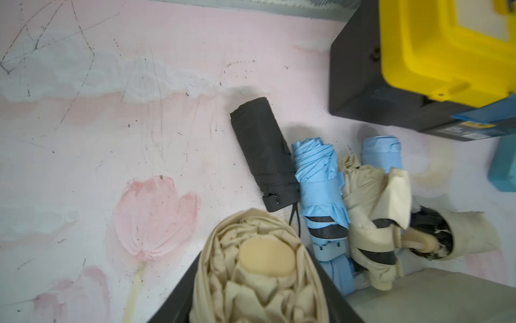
**How big is the umbrella seen at 264,146 along its longest side?**
about 15.2 cm

**How wide should I open the fingers to get around the umbrella seen at 264,146?**
about 6.3 cm

